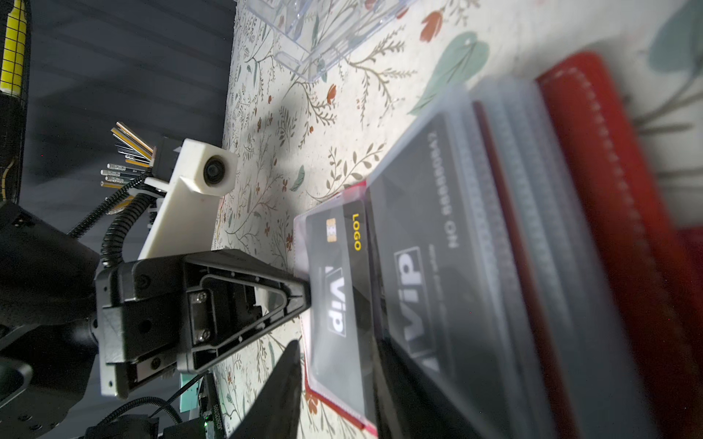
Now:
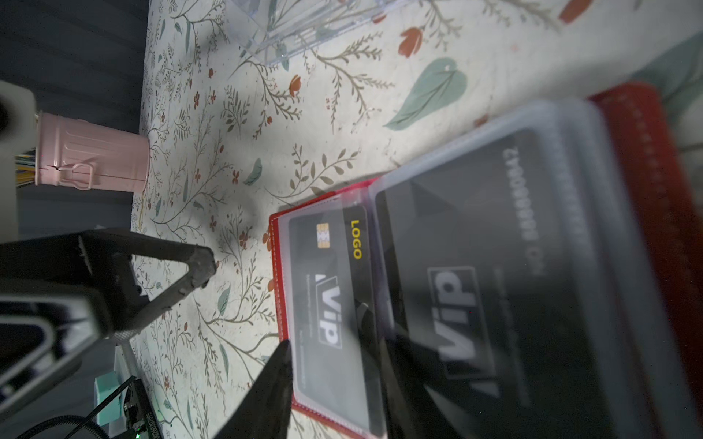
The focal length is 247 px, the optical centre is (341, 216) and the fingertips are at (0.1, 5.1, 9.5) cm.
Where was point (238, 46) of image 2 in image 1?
[289, 71]
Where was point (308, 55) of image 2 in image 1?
[342, 64]
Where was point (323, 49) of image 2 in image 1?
[354, 55]
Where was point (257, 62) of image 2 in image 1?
[303, 81]
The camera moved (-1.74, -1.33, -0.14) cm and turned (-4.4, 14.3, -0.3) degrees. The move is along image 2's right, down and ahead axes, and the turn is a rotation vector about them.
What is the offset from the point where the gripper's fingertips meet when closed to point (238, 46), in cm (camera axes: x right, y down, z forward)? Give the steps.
Match in image 1: (289, 71)
Lens distortion: small
With the camera's turn undone = (289, 71) rotated by (4.4, -14.3, 0.3) degrees = (216, 28)
Shift in x = 216 - 238 = -22 px
Pixels from centre = 216 - 341 = -125 px
Depth = (focal length · move right - pixels from centre · move ahead) / shift = (247 · (-1.74) - (-125) · (-0.14)) / (-22) = (-429.78 - 17.5) / (-22) = -447.28 / (-22) = 20.3 cm
Right of the camera ≈ -8.5 cm
Down from the camera ≈ -13.0 cm
Offset = (right, down, depth) - fingertips = (-8.5, -13.0, 20.3) - (0.1, 5.1, 9.5) = (-8.6, -18.1, 10.8) cm
Is that point where the fingertips would close? no
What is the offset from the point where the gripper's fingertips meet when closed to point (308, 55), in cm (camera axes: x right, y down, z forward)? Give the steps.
Match in image 1: (342, 64)
Lens distortion: small
With the camera's turn undone = (342, 64) rotated by (4.4, -14.3, 0.3) degrees = (278, 31)
Shift in x = 278 - 308 = -30 px
Pixels from centre = 278 - 341 = -63 px
Depth = (focal length · move right - pixels from centre · move ahead) / shift = (247 · (-1.74) - (-63) · (-0.14)) / (-30) = (-429.78 - 8.82) / (-30) = -438.6 / (-30) = 14.6 cm
Right of the camera ≈ -1.9 cm
Down from the camera ≈ -8.9 cm
Offset = (right, down, depth) - fingertips = (-1.9, -8.9, 14.6) - (0.1, 5.1, 9.5) = (-2.0, -14.0, 5.1) cm
Is that point where the fingertips would close? no
